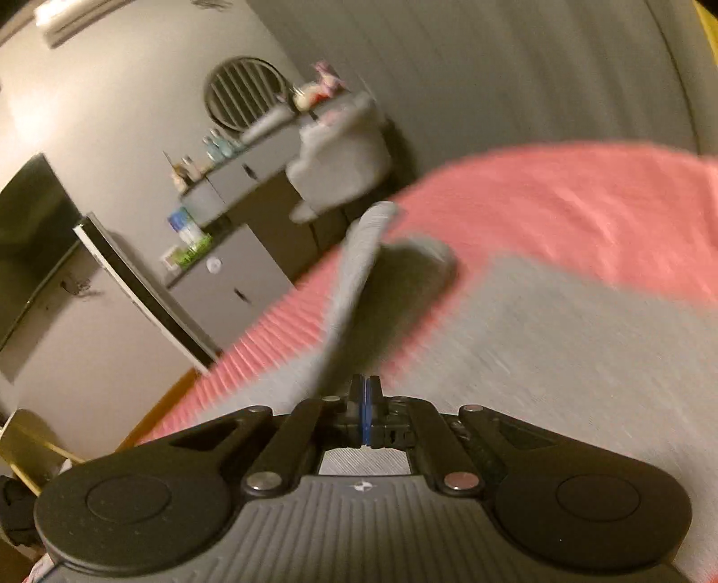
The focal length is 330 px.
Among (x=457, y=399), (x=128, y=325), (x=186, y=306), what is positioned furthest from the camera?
(x=128, y=325)

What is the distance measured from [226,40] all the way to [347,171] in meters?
1.090

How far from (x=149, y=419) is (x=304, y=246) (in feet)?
4.291

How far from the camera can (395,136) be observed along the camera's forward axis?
1352mm

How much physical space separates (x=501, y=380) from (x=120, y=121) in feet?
5.838

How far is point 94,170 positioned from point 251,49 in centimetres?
98.5

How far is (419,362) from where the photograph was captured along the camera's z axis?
23.4 cm

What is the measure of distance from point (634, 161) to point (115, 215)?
176.1 centimetres

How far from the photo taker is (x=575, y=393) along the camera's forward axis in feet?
0.497

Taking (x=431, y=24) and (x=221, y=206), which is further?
(x=221, y=206)

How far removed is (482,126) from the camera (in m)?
1.001

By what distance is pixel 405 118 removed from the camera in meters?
1.225

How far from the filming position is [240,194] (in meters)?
1.179

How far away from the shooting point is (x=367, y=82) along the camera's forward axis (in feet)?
3.908

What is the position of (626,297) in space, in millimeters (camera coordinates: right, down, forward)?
(171, -6, 171)

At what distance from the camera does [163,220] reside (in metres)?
1.328

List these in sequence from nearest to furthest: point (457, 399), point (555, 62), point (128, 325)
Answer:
point (457, 399), point (555, 62), point (128, 325)

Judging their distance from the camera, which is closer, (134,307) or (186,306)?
(186,306)

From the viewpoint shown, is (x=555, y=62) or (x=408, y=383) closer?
(x=408, y=383)

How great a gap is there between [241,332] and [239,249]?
33.8cm

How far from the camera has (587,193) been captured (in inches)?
10.11

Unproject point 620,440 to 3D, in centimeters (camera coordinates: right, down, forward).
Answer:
(12.3, 6.5, 11.7)

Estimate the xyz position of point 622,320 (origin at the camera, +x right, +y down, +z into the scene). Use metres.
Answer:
(0.158, 0.009, 0.161)
